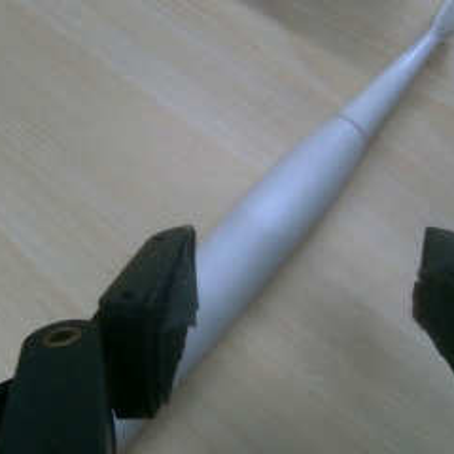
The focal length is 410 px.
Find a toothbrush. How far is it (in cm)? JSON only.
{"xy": [286, 201], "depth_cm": 14.2}
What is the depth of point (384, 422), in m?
0.13
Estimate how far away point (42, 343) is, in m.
0.06
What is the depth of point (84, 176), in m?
0.17
